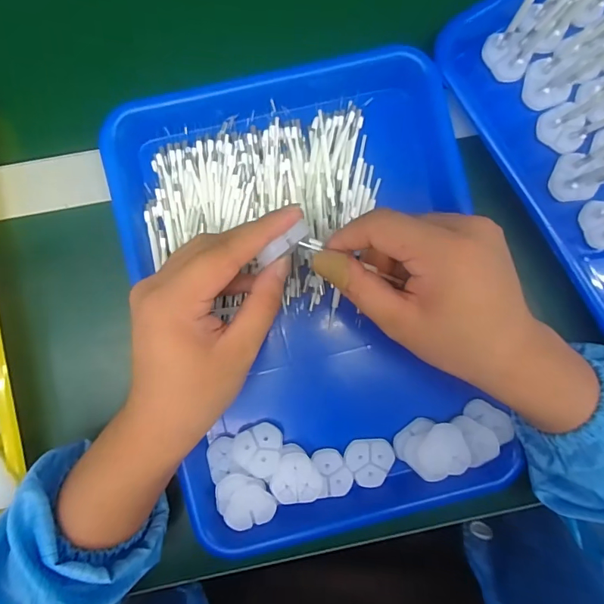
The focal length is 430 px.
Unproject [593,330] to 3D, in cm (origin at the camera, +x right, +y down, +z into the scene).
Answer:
(22.3, 2.2, 32.8)

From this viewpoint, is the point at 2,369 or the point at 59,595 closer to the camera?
the point at 59,595

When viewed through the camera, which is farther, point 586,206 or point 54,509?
point 586,206

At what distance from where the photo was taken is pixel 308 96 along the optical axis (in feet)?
1.070

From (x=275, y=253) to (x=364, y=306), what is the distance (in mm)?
59

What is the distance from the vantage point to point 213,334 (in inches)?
9.42

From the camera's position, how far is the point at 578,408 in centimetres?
25.2

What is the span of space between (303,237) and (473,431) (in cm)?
19.3

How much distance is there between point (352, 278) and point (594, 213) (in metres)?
0.224

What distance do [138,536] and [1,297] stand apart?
7.55 inches

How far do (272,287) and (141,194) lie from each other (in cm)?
14.0

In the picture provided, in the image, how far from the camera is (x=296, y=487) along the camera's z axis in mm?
313

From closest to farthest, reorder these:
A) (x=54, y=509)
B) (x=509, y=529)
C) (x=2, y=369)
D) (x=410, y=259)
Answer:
(x=410, y=259) < (x=54, y=509) < (x=2, y=369) < (x=509, y=529)

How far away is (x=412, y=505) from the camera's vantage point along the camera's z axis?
1.074 ft

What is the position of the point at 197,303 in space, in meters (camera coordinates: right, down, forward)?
(-0.054, 0.001, 0.223)

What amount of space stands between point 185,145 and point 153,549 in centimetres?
27.6

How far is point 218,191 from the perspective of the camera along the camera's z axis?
12.29 inches

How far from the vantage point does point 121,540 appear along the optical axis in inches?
10.59

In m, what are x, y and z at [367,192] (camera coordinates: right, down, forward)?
(0.050, -0.084, 0.331)

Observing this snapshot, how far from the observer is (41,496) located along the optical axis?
0.822 ft

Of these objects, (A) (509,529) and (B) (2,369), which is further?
(A) (509,529)

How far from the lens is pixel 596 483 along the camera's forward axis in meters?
0.266

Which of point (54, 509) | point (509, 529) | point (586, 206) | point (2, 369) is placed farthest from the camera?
point (509, 529)
